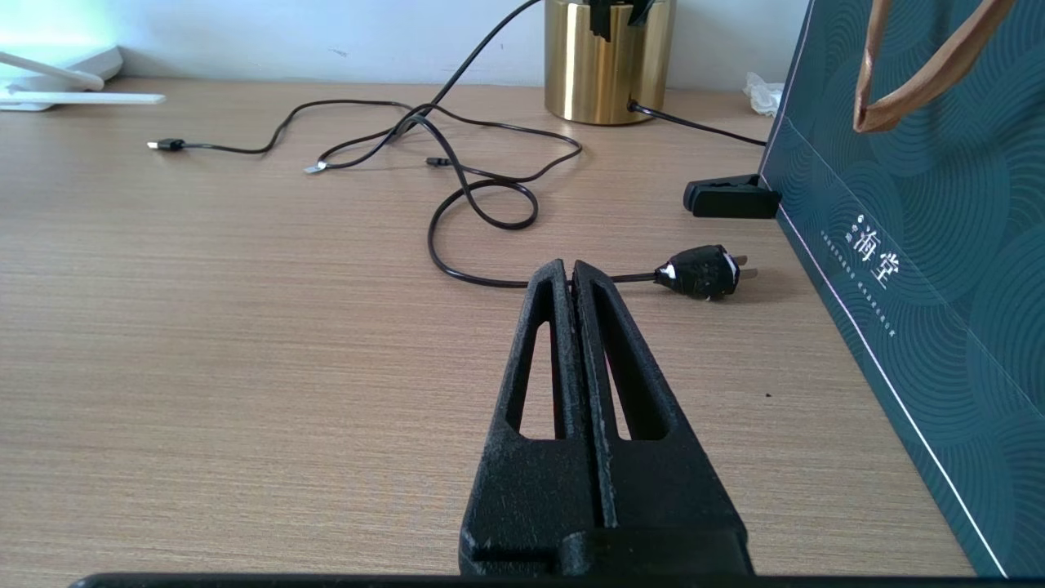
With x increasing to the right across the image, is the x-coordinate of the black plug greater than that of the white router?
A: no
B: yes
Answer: B
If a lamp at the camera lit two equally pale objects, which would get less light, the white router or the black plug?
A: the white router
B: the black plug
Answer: A
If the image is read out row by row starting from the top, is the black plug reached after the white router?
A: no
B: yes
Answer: B
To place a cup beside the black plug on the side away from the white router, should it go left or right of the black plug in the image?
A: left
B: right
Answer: B
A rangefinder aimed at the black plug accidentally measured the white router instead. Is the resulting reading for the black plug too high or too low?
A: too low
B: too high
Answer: B
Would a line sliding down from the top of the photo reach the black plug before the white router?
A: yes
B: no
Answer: B
